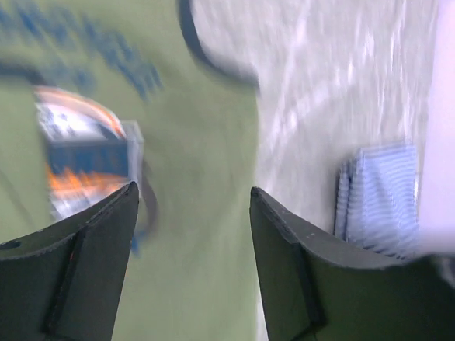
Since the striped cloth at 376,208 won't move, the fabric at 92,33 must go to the right in the image to meet it.
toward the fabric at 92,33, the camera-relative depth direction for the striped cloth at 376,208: closer
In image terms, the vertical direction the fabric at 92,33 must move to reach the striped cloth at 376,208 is down.
